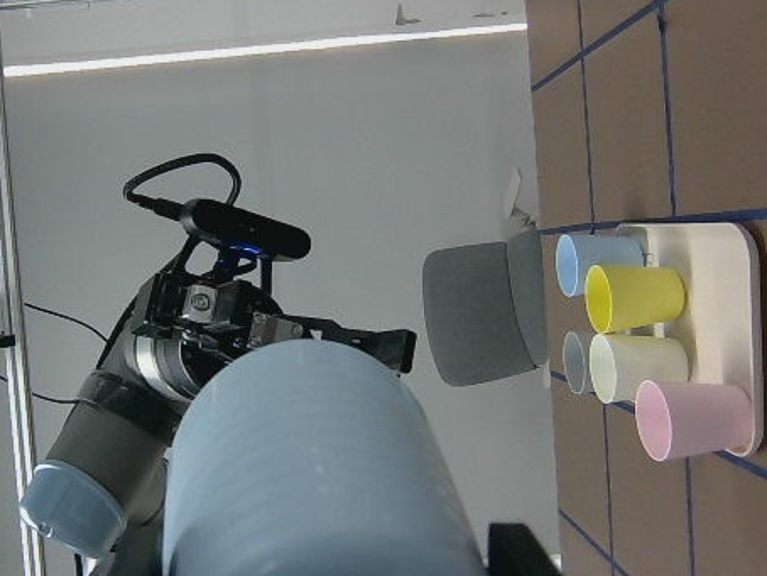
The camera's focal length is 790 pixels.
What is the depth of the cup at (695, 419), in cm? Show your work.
Actual size ~ 6.5 cm
Edges: (695, 384), (695, 455)
Size in the image = 455 - 384 = 71 px
Distance = focal length * actual size / size in the image = 790 * 6.5 / 71 = 72.3 cm
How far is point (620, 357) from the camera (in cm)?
84.7
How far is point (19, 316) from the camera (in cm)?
134.6
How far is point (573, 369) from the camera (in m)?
1.047
